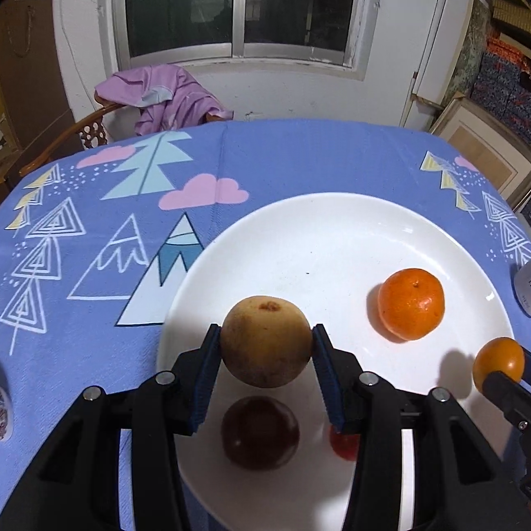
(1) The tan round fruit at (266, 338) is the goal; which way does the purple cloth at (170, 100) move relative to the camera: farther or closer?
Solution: closer
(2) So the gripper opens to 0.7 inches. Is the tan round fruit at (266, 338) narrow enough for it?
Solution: no
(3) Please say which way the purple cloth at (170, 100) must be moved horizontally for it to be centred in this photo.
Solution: right
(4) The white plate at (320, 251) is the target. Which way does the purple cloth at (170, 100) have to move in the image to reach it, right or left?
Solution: right
